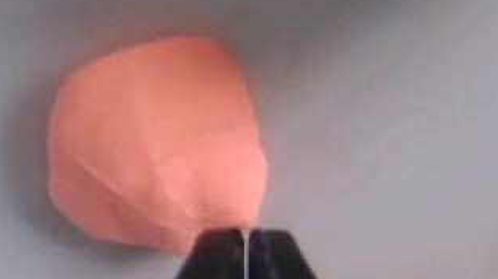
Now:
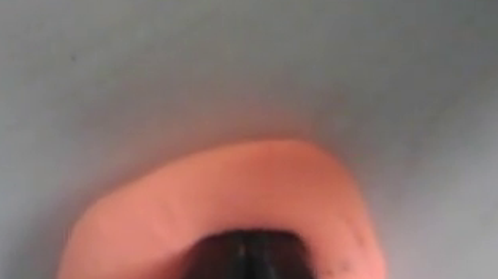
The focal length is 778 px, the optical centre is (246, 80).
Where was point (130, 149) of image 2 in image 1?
[93, 41]
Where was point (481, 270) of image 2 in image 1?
[334, 144]
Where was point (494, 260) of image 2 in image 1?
[342, 137]
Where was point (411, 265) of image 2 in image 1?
[286, 138]
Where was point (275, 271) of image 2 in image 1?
on the gripper
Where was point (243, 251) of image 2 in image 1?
on the gripper
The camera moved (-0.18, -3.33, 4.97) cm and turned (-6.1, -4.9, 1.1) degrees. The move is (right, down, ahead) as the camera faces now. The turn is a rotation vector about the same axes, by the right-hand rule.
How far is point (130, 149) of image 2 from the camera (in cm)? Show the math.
Same point in image 1: (93, 41)
Lens distortion: small
Corrected for the turn = (93, 41) rotated by (6.1, 4.9, -1.1) degrees = (158, -39)
Disparity in y = -39 - 149 = -188 px
Pixels from centre = -39 - 80 = -119 px
Depth = (focal length × move down - pixels from centre × move ahead) / disparity = (778 × (-3.33) - (-119) × 4.97) / (-188) = (-2590.74 - (-591.43)) / (-188) = -1999.31 / (-188) = 10.6 cm
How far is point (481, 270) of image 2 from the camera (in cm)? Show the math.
Same point in image 1: (334, 144)
Lens distortion: small
Corrected for the turn = (334, 144) rotated by (6.1, 4.9, -1.1) degrees = (402, 59)
Disparity in y = 59 - 270 = -211 px
Pixels from centre = 59 - 80 = -21 px
Depth = (focal length × move down - pixels from centre × move ahead) / disparity = (778 × (-3.33) - (-21) × 4.97) / (-211) = (-2590.74 - (-104.37)) / (-211) = -2486.37 / (-211) = 11.8 cm
